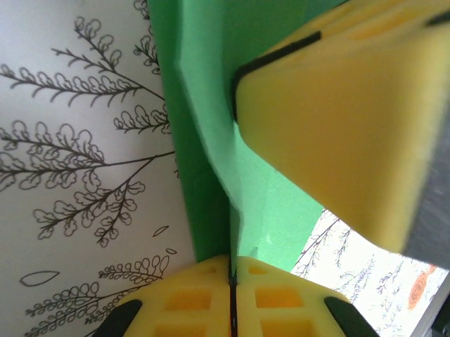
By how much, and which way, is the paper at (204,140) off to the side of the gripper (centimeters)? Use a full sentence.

With respect to the gripper tips, the lateral displacement of the paper at (204,140) is 0.8 cm to the left.

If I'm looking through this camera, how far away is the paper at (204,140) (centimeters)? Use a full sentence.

Seen from the camera, the paper at (204,140) lies at a depth of 7.4 cm.

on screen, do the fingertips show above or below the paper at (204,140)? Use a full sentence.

In the image, the fingertips are below the paper at (204,140).

